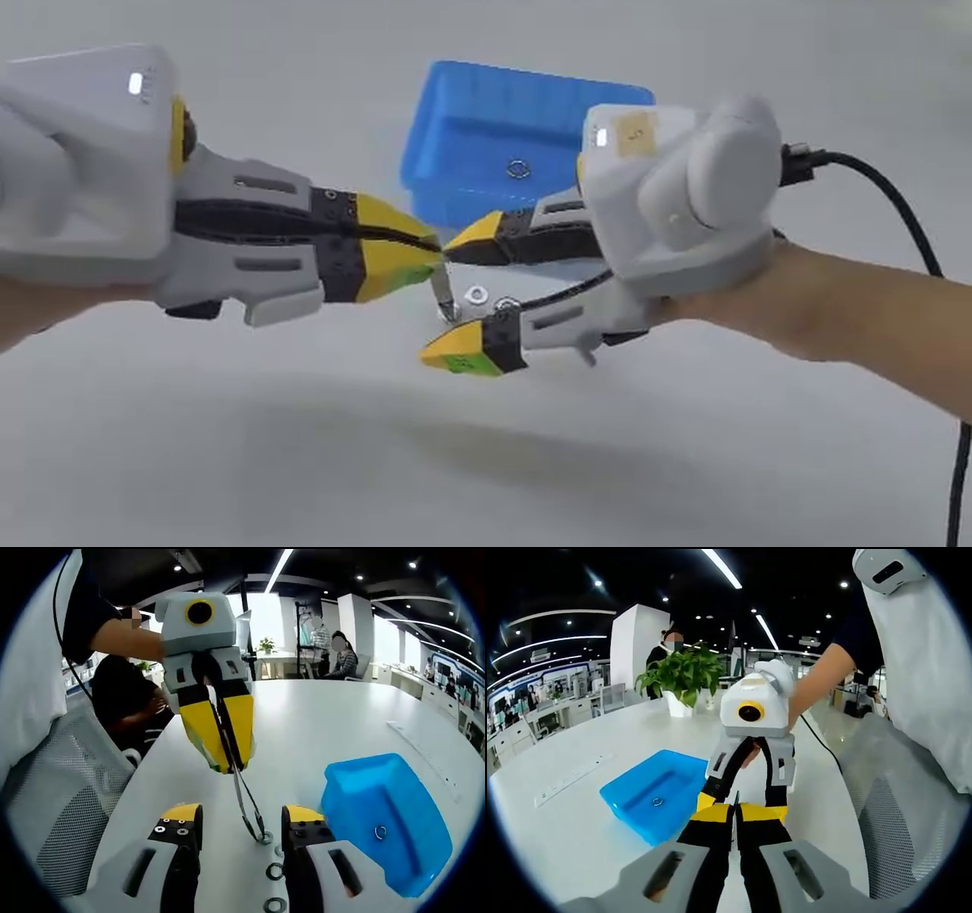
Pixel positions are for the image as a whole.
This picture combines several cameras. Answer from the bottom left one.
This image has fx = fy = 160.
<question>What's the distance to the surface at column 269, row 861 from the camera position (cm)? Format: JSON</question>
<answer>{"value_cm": 11.1}</answer>
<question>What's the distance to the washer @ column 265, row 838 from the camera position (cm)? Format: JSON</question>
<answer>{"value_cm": 13.4}</answer>
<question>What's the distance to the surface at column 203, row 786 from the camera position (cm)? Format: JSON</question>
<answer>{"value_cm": 20.1}</answer>
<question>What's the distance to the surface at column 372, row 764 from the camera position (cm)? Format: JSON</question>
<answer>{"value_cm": 13.9}</answer>
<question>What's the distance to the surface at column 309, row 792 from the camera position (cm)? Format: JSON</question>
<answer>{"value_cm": 17.6}</answer>
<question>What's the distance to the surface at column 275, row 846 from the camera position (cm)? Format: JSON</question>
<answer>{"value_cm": 12.4}</answer>
